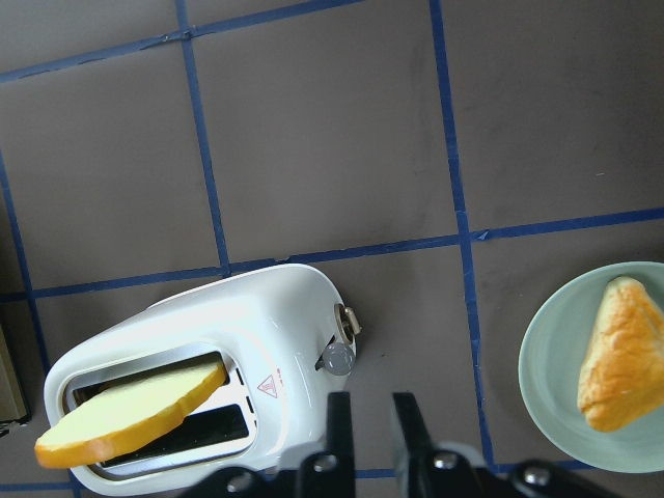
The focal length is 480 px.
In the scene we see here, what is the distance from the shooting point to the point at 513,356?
469 millimetres

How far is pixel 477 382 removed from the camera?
47.9 centimetres

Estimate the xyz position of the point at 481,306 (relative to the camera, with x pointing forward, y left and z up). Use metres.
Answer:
(0.468, -0.143, -0.056)

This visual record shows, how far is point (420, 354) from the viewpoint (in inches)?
19.09

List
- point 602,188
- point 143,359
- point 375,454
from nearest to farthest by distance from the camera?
point 375,454 < point 143,359 < point 602,188

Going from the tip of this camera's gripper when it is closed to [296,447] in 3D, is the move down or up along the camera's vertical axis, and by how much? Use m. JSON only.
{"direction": "down", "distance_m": 0.085}

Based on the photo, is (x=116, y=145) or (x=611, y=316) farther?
(x=116, y=145)

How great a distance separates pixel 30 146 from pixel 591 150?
569 millimetres

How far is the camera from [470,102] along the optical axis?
1.453ft

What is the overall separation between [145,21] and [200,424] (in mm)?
390

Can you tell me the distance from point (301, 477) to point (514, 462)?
44.7cm

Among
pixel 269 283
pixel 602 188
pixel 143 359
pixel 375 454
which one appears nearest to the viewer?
pixel 375 454

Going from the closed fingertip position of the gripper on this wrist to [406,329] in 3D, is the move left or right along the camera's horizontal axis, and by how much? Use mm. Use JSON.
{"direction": "right", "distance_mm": 60}

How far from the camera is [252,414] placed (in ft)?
1.15

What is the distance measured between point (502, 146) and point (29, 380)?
587 millimetres

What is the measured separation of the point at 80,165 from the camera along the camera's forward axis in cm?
51.7

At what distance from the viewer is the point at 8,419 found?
0.56 m

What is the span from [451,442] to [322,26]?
1.410ft

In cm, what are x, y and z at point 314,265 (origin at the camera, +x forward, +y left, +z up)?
(49.1, 2.0, -1.6)

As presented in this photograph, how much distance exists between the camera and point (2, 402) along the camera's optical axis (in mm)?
561

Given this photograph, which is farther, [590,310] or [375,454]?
[590,310]

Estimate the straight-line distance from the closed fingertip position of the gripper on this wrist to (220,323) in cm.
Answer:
20.3

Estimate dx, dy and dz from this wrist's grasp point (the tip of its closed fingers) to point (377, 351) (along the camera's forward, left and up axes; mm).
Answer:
(332, -32, -47)

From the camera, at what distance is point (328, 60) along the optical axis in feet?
1.50

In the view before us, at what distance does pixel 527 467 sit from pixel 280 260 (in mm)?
403

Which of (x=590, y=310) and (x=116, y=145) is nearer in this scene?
(x=590, y=310)

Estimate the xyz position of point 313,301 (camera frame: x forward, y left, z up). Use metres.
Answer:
(0.402, 0.017, -0.044)
